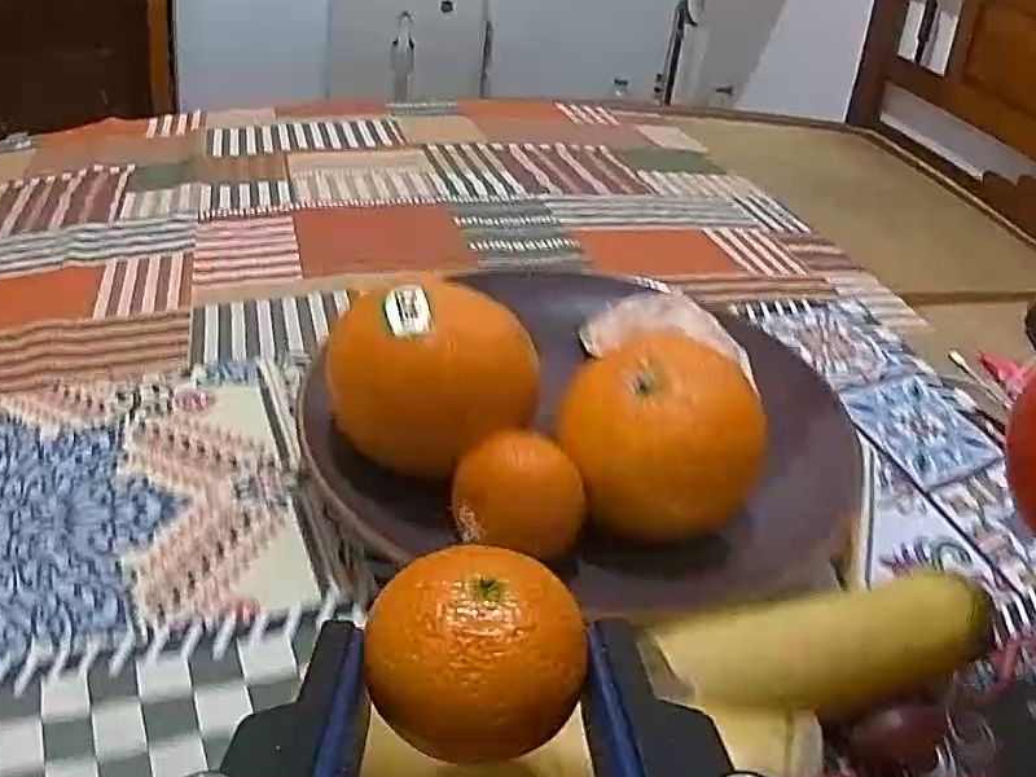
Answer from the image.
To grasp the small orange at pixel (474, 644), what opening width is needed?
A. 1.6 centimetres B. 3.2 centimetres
B
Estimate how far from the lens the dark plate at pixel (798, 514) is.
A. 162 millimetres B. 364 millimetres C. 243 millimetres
C
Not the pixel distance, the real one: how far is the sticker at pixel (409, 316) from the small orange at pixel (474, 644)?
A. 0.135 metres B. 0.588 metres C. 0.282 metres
A
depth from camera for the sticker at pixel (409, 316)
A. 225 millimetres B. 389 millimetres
A
